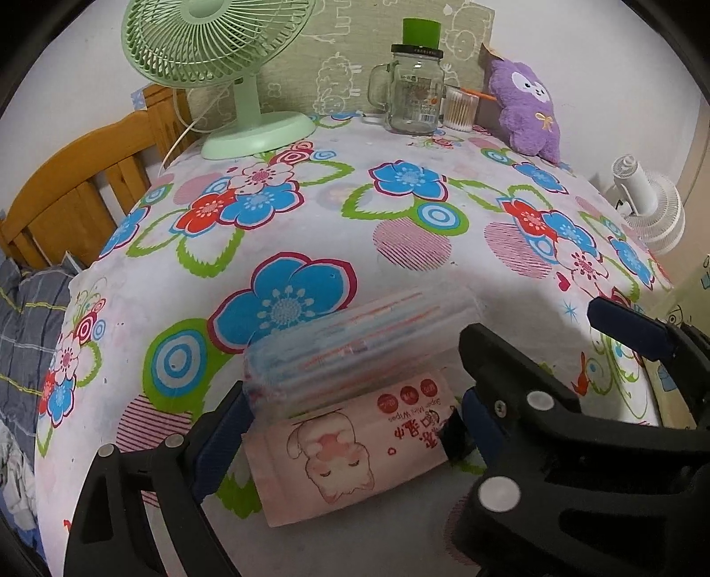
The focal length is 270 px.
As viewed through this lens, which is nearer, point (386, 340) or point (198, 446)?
point (198, 446)

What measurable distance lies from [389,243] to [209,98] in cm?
46.6

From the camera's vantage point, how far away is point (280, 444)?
0.303 feet

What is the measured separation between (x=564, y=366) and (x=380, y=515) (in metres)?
0.13

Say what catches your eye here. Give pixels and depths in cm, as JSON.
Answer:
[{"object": "purple plush toy", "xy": [526, 106], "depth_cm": 29.2}]

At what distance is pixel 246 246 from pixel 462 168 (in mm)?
241

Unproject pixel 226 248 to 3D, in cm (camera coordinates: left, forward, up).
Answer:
(9.2, 17.3, 4.3)

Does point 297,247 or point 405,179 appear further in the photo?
point 405,179

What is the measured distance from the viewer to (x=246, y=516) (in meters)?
0.08

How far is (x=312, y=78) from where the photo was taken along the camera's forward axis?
33.9 cm

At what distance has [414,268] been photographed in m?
0.16

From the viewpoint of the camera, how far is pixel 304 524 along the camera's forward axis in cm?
8.2

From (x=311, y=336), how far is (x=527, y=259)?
165mm

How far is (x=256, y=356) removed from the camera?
10.9cm

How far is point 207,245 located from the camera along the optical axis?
176 millimetres

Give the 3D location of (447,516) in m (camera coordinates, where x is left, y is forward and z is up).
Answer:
(-0.036, 0.084, -0.084)

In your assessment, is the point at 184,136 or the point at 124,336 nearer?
the point at 124,336

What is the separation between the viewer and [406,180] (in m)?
0.23
